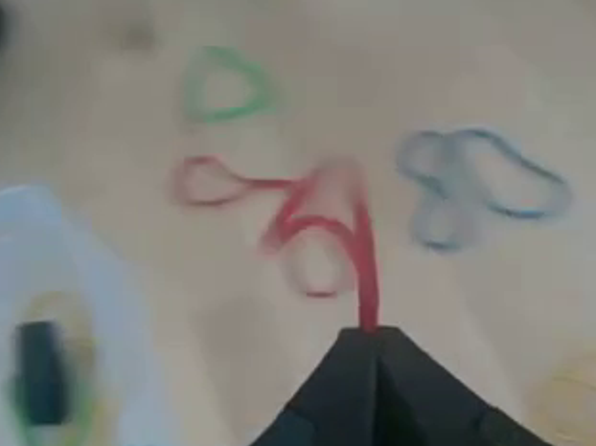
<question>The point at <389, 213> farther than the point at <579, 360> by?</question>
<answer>2.2 inches.</answer>
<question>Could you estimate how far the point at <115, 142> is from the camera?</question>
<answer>16.5 inches.</answer>
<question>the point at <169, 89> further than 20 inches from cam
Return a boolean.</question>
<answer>False</answer>
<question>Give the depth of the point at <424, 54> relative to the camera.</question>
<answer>14.9 inches.</answer>
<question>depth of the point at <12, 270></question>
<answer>15.9 inches.</answer>
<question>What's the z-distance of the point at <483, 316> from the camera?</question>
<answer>12.1 inches.</answer>
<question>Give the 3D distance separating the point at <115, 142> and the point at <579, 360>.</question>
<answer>12.2 inches.</answer>
